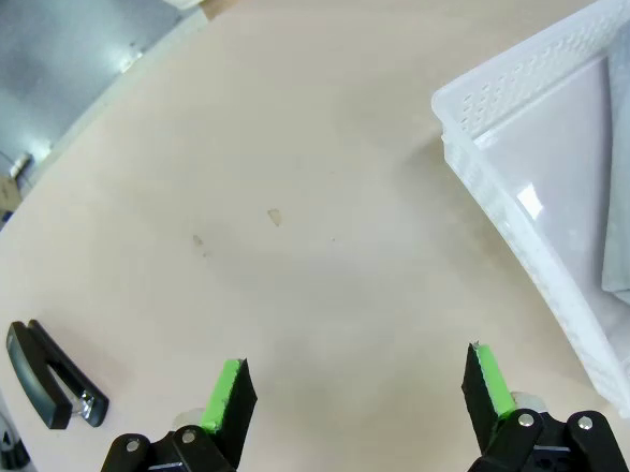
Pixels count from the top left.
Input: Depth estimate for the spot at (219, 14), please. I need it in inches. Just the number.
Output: 12.5
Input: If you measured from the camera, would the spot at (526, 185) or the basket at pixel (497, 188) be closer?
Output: basket at pixel (497, 188)
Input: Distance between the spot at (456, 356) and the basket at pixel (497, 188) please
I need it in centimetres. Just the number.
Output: 11.4
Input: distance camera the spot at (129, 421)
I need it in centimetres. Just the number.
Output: 26.6
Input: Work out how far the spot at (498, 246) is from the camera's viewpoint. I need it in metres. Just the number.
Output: 0.228
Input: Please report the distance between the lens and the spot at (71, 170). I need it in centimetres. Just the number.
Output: 32.0
